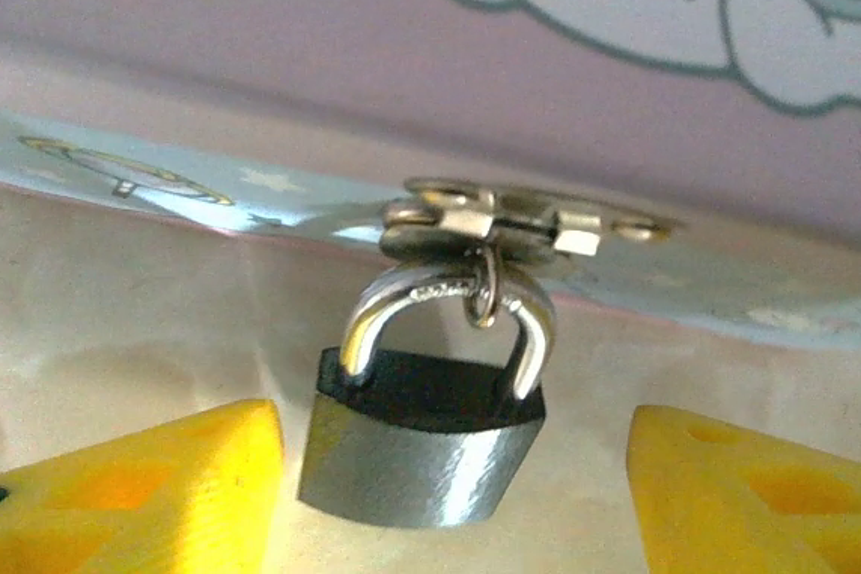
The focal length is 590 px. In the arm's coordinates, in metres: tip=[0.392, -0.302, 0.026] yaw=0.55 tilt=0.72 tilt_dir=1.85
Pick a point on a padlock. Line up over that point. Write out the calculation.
Padlock: pixel (423, 439)
Spot straight below the gripper: (455, 433)
Offset right in the image ≈ -0.008 m
Offset up in the image ≈ 0.000 m
Image right, in the arm's axes = (cos(yaw), sin(yaw)) = (cos(0.55), sin(0.55)) = (0.853, 0.523)
Image up, in the arm's axes = (-sin(yaw), cos(yaw)) = (-0.523, 0.853)
Move = offset right · image right + offset up · image up = -0.008 · (0.853, 0.523) + 0.000 · (-0.523, 0.853) = (-0.007, -0.004) m
Goal = tip + move = (0.392, -0.302) + (-0.007, -0.004) = (0.385, -0.306) m
Length of the move = √((-0.007)² + (-0.004)²) = 0.008 m
Lined up before the move (within 0.02 m)? 0.008 < 0.02, so yes
